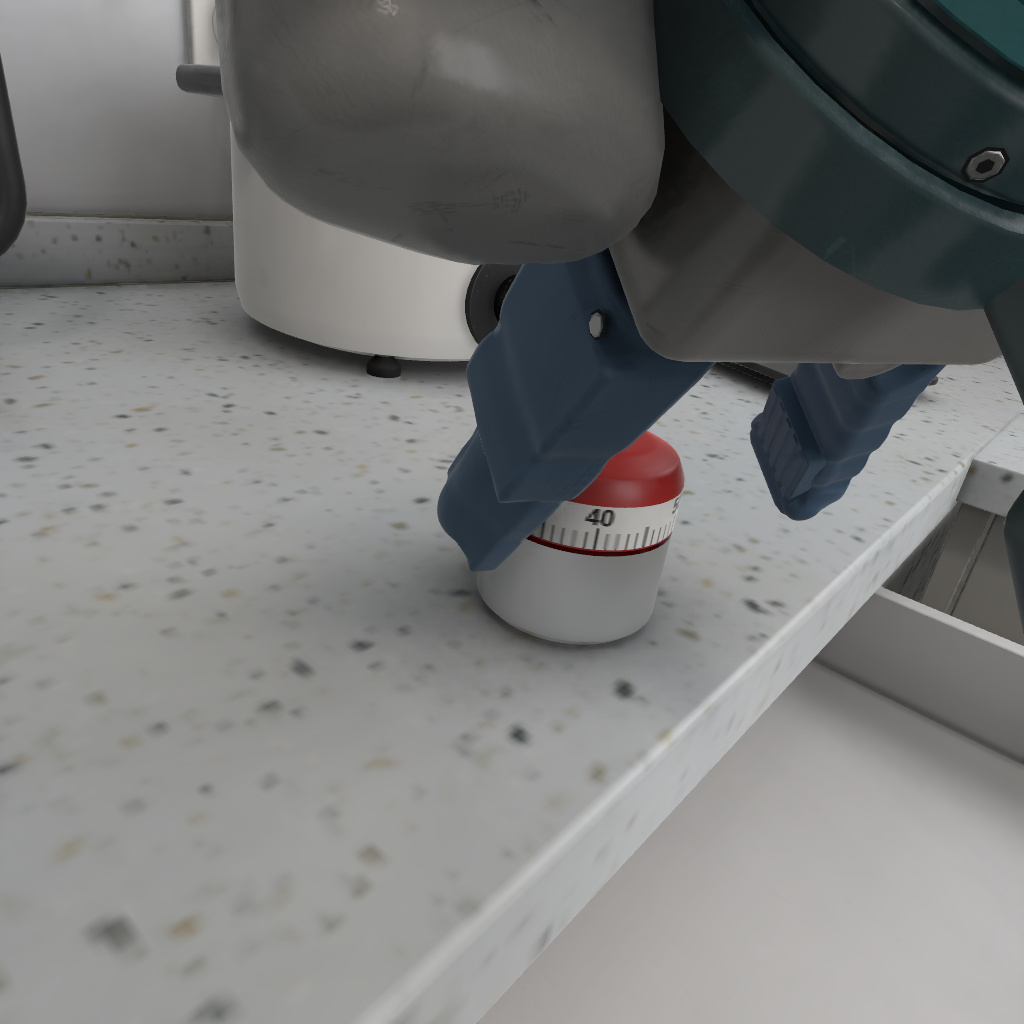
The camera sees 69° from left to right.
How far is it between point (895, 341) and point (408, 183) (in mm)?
85

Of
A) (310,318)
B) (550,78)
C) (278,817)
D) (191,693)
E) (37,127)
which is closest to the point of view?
(550,78)

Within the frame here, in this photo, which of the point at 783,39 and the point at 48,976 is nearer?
the point at 783,39

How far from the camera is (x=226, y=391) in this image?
0.411 metres

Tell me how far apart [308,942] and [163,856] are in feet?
0.120

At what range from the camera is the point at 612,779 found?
0.187 meters

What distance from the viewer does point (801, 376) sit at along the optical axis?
0.206 meters

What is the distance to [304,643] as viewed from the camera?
0.724 ft

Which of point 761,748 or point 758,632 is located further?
point 761,748

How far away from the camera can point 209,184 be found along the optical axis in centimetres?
65.1

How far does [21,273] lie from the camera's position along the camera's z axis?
1.825 feet

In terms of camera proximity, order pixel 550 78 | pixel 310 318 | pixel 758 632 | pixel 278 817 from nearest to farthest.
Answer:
pixel 550 78 < pixel 278 817 < pixel 758 632 < pixel 310 318

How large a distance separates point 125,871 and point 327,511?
166 mm

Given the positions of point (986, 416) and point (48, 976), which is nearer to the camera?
point (48, 976)

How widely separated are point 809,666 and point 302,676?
371mm

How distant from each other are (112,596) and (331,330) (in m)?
0.272

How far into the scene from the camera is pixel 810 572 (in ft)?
0.998

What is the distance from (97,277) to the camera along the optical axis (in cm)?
59.7

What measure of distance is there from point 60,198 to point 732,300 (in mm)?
639

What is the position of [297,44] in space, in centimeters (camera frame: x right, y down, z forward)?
(-1.8, -3.8, 6.1)

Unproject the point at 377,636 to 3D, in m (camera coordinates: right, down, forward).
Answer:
(-0.041, 0.038, 0.228)

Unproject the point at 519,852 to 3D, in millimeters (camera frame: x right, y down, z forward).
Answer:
(2, 75, 164)

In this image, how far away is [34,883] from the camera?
14.4 centimetres
